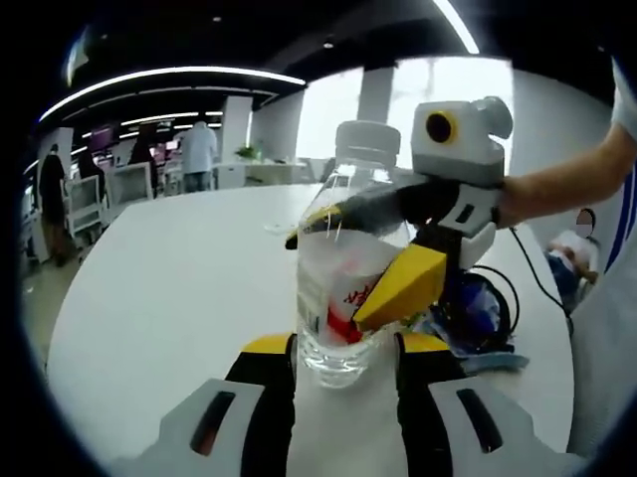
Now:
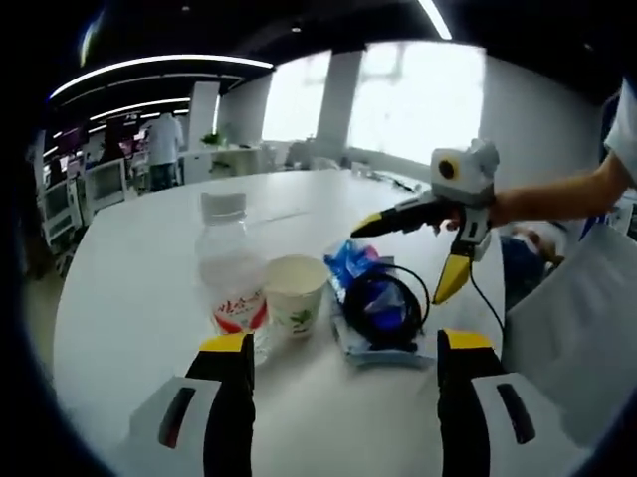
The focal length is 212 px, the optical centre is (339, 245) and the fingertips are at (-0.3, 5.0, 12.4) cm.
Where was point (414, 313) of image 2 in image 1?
[506, 317]
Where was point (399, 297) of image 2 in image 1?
[493, 300]
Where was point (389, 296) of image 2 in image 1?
[484, 298]
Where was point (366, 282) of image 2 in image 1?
[460, 284]
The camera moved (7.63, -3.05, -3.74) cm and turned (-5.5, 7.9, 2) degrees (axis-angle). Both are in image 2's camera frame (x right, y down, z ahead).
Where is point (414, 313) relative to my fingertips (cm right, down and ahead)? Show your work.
In image 1: (506, 317)
Lens distortion: too large to triangulate
Depth ≈ 25.3 cm
Right of the camera ≈ 9.8 cm
Down from the camera ≈ 8.9 cm
From the fingertips = (right, down, depth) - fingertips = (9.8, 8.9, 25.3) - (-0.3, 5.0, 12.4) = (10.1, 3.9, 12.9) cm
Between the fingers? no
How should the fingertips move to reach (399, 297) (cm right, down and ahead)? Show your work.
In image 1: (493, 300)
Lens distortion: too large to triangulate
Depth ≈ 26.6 cm
Right of the camera ≈ 8.0 cm
Down from the camera ≈ 7.0 cm
From the fingertips = (right, down, depth) - fingertips = (8.0, 7.0, 26.6) - (-0.3, 5.0, 12.4) = (8.3, 2.0, 14.2) cm
Between the fingers? no
